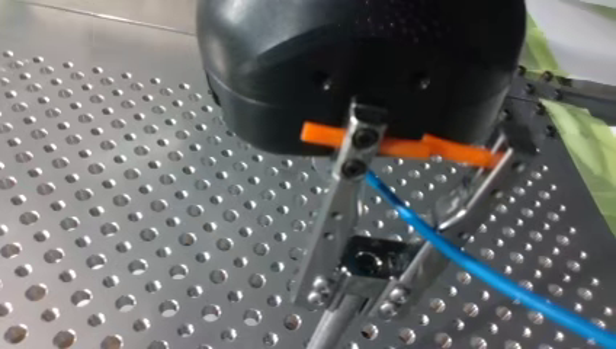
Operator: Is it the case that pixel (529, 210) lies farther from the camera than the perforated table at (109, 240)?
Robot: yes
Operator: What depth would a depth sensor at the camera report for pixel (198, 274)? Give it in centimeters.
Robot: approx. 22.8 cm
Operator: Is pixel (134, 96) at a shallower depth than pixel (119, 316)?
Robot: no
